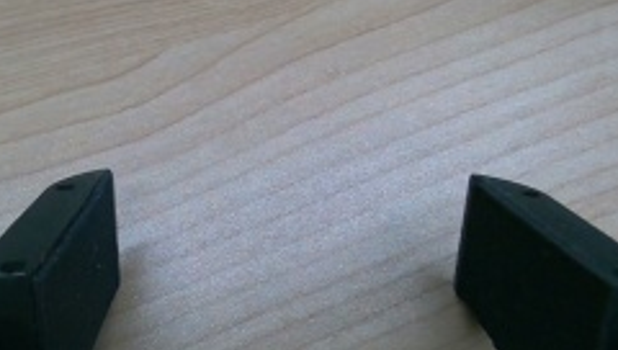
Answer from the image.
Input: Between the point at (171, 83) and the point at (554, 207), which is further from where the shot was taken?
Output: Between the point at (554, 207) and the point at (171, 83), the object deeper in the scene is the point at (171, 83).
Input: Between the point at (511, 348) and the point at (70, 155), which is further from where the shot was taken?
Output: Between the point at (70, 155) and the point at (511, 348), the object deeper in the scene is the point at (70, 155).
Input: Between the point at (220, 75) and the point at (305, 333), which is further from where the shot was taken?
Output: Between the point at (305, 333) and the point at (220, 75), the object deeper in the scene is the point at (220, 75).
